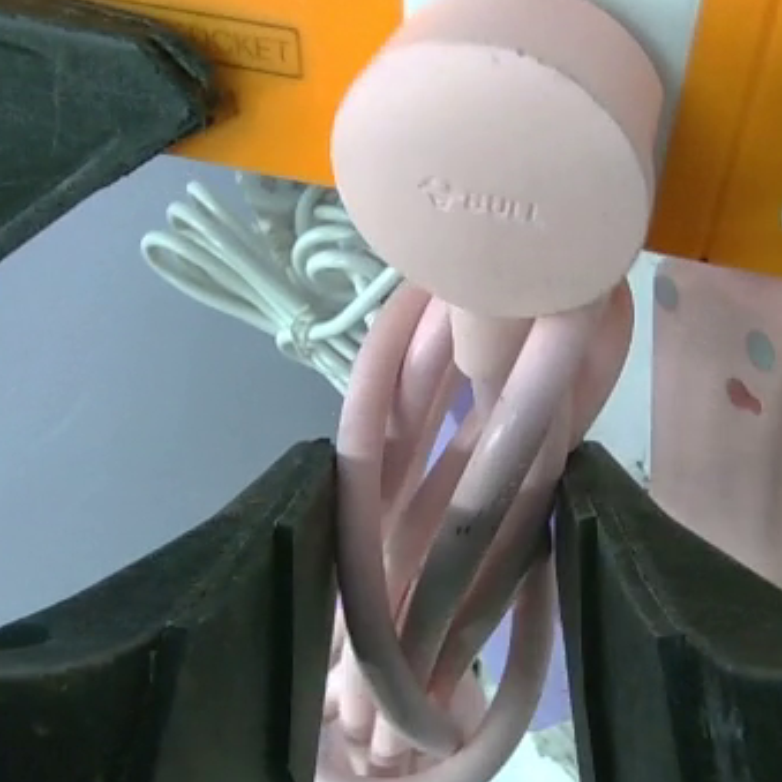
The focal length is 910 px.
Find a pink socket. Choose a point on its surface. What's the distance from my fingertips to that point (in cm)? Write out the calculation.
Where the fingertips would meet: at (451, 466), depth ≈ 14.9 cm
Pink socket: at (494, 134), depth ≈ 9.3 cm
Forward = object depth − fingertip depth = 9.3 − 14.9 = -5.6 cm
Right of the fingertips ≈ 0.7 cm
Down from the fingertips ≈ -4.1 cm
Total distance = √(forward² + right² + down²) = √((-5.6)² + 0.7² + (-4.1)²) = 7.0 cm
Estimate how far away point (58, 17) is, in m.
0.111
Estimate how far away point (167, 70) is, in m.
0.112
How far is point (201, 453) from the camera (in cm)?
54.9
